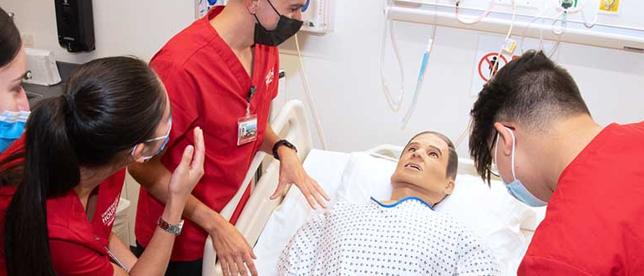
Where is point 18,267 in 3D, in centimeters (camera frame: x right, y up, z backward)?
(-58, -25, -111)

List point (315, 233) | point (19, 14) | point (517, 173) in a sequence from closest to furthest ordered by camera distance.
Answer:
1. point (517, 173)
2. point (315, 233)
3. point (19, 14)

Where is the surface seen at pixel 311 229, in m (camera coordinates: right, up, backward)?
(-0.04, -0.31, -1.96)

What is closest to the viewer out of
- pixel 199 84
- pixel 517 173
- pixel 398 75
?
pixel 517 173

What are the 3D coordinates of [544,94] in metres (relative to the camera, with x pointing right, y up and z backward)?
(0.48, 0.09, -1.24)

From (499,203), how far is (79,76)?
159 centimetres

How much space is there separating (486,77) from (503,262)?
77 cm

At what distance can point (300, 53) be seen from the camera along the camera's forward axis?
2.57 meters

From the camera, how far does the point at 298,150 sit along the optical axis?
237 centimetres

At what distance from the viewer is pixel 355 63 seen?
2523mm

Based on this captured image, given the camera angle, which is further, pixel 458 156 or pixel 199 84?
pixel 458 156

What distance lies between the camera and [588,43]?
2.20 m

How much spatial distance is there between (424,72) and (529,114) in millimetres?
1210

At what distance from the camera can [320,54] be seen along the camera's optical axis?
2.55 meters

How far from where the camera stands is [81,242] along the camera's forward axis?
119cm

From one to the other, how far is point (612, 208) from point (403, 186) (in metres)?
1.18

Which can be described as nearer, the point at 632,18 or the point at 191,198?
the point at 191,198

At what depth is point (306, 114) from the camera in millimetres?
2561

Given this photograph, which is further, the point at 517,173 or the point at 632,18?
the point at 632,18

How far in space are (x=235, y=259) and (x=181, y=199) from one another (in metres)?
0.32

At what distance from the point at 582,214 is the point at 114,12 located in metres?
2.41

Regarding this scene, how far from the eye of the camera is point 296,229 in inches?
83.1

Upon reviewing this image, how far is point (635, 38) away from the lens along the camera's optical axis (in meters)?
2.11
